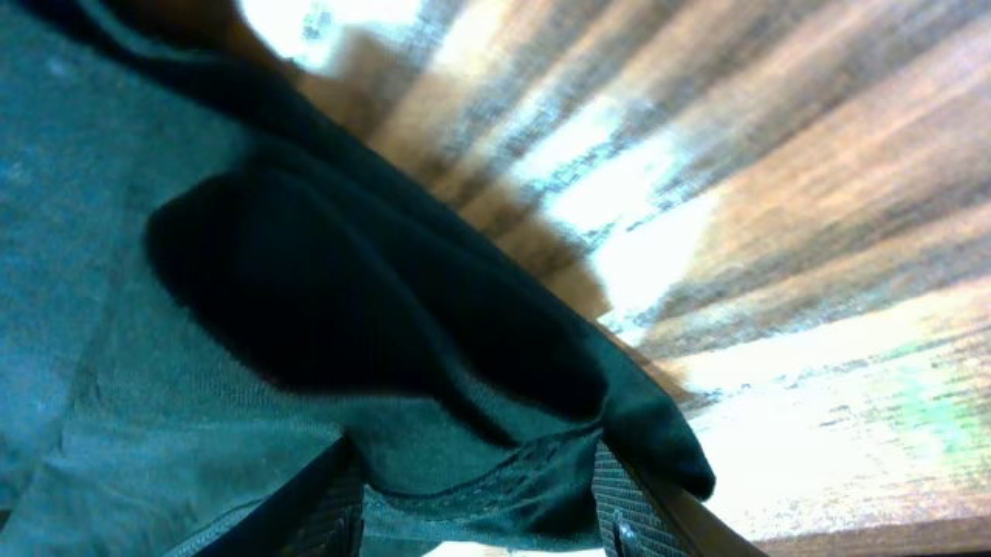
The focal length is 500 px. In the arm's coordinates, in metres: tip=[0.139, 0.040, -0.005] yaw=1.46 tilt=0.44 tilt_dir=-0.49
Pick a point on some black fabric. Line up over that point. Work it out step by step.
Black fabric: at (428, 356)
Spot straight below the gripper: (489, 460)
Offset right in the picture ≈ -0.011 m
Offset up in the picture ≈ 0.026 m
Picture right, in the arm's axes = (cos(yaw), sin(yaw)) = (cos(1.46), sin(1.46)) = (0.111, 0.994)
Picture up, in the arm's axes = (-sin(yaw), cos(yaw)) = (-0.994, 0.111)
Move = offset right * picture right + offset up * picture up = -0.011 * (0.111, 0.994) + 0.026 * (-0.994, 0.111) = (-0.027, -0.008) m
Target = tip + move = (0.139, 0.040) + (-0.027, -0.008) = (0.112, 0.032) m
Distance to move = sqrt((-0.027)^2 + (-0.008)^2) = 0.028 m
Already lined up (within 0.02 m)? 0.028 >= 0.02, so no
